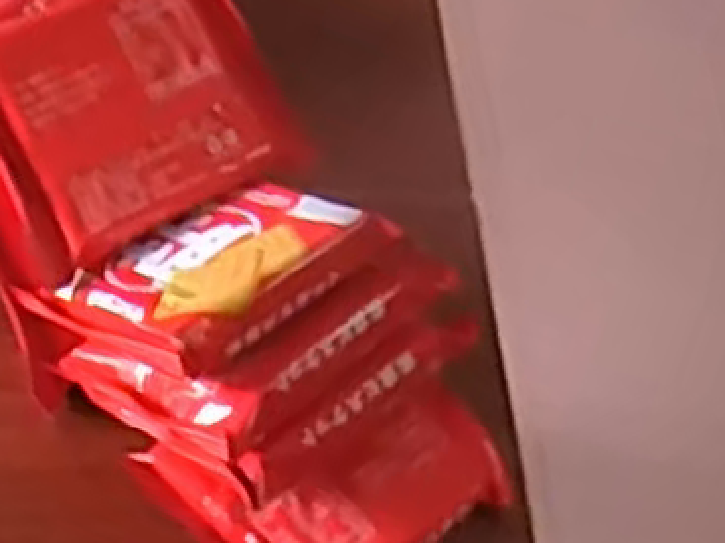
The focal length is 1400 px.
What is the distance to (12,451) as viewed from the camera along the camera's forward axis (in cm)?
41.4

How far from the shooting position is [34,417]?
1.383 ft

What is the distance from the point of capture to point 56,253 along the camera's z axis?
395mm

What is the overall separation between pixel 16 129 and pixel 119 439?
0.335 ft

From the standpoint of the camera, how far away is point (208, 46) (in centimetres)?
41.9

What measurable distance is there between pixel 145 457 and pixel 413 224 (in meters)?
0.13

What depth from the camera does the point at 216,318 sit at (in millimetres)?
364

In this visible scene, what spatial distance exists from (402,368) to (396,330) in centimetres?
1.1

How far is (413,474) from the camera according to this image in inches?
16.48

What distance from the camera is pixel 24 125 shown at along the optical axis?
389mm

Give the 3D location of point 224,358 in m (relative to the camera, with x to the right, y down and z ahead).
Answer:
(-0.036, 0.023, 0.366)

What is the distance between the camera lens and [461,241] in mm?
486

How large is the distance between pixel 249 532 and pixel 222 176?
0.10m

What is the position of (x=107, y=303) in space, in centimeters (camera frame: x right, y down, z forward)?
(-6.9, 0.8, 37.9)

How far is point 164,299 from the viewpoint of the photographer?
0.37m

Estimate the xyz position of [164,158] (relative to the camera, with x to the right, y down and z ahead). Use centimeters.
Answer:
(-5.7, -3.3, 40.7)

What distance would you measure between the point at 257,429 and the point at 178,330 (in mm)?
36
